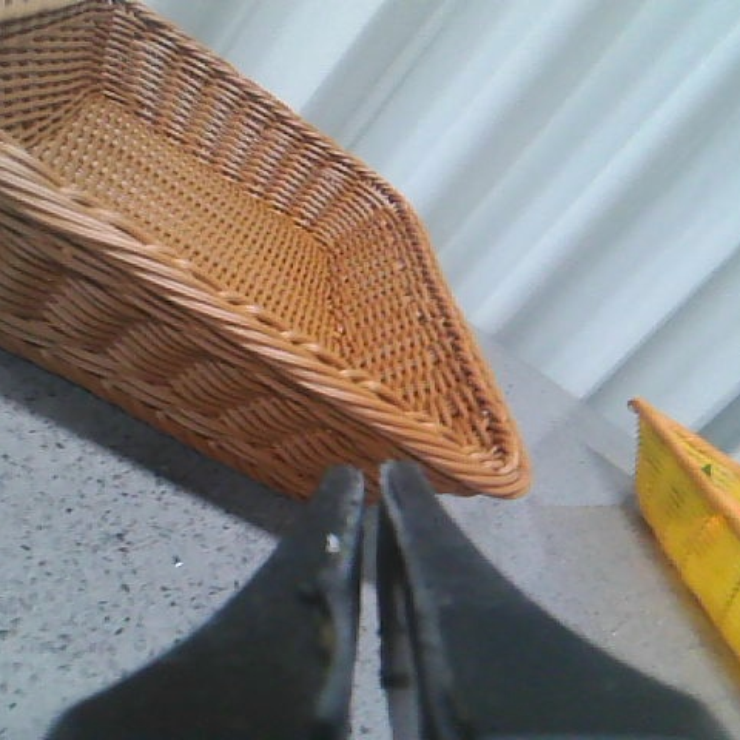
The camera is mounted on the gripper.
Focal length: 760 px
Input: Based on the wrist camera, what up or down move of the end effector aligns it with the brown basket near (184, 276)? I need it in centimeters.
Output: up 2.0
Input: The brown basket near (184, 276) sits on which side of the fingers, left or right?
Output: left
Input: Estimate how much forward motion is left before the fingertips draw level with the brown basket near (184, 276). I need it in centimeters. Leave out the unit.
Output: 8.8
